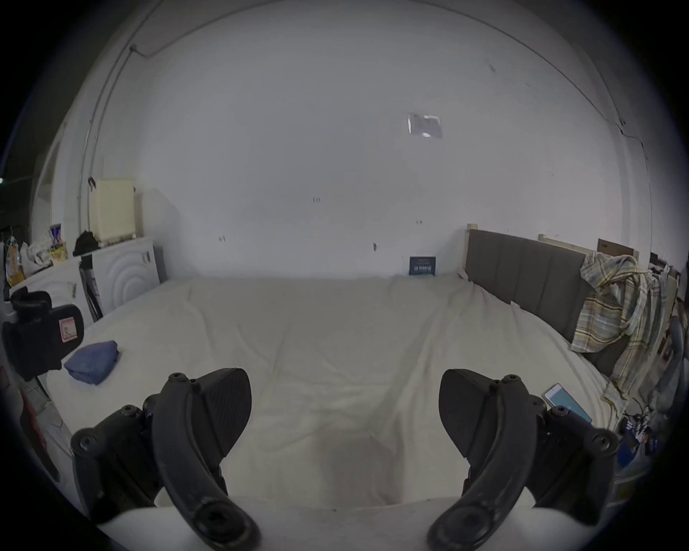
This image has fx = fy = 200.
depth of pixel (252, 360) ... 47.1 centimetres
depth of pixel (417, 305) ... 78.0 centimetres
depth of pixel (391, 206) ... 113.8 centimetres
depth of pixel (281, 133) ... 101.1 centimetres
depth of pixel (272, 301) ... 83.3 centimetres
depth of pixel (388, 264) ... 122.9 centimetres
